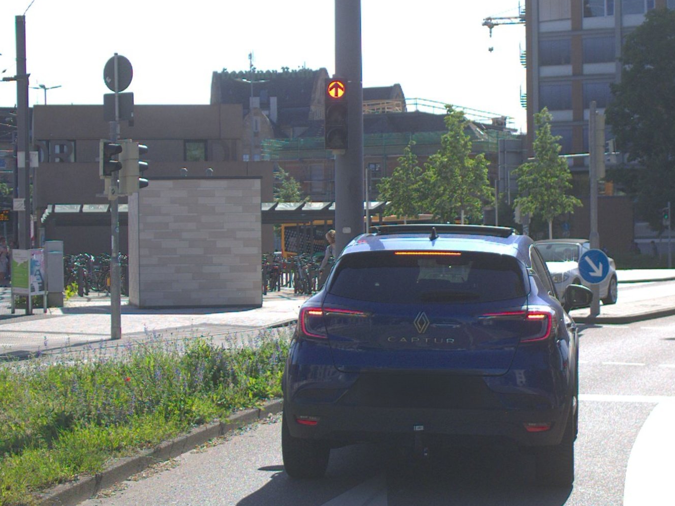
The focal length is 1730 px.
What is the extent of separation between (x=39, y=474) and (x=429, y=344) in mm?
2379

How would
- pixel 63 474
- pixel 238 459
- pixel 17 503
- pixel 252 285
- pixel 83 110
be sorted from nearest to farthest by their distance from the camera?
1. pixel 17 503
2. pixel 63 474
3. pixel 238 459
4. pixel 252 285
5. pixel 83 110

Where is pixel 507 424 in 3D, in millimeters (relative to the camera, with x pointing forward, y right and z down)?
(10030, 984, 983)

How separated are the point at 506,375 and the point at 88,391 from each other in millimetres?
3456

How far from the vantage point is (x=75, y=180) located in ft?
216

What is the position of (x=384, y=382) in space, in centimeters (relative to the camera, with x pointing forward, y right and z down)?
(1018, 28, 75)

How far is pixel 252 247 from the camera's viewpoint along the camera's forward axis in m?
38.0

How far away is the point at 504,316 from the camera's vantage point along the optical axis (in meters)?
10.1

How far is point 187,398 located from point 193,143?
2489 inches

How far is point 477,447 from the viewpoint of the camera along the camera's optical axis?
10056 millimetres

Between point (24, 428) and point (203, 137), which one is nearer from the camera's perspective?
point (24, 428)

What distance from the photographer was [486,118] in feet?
188

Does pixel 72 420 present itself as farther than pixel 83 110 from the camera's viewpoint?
No

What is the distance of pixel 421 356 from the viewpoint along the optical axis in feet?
33.4

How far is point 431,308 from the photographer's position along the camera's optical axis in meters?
10.1

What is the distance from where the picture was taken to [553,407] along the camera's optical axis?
33.3ft

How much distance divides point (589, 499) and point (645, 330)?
687 inches

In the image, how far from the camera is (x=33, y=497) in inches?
353

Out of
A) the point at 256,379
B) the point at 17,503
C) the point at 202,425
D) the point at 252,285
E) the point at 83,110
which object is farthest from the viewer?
the point at 83,110

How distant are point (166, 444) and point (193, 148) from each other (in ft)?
212

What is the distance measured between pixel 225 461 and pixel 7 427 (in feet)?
5.55

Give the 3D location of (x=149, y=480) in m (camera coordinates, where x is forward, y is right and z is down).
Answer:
(10.74, -1.17, 1.40)

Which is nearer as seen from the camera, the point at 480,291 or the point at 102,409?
the point at 480,291
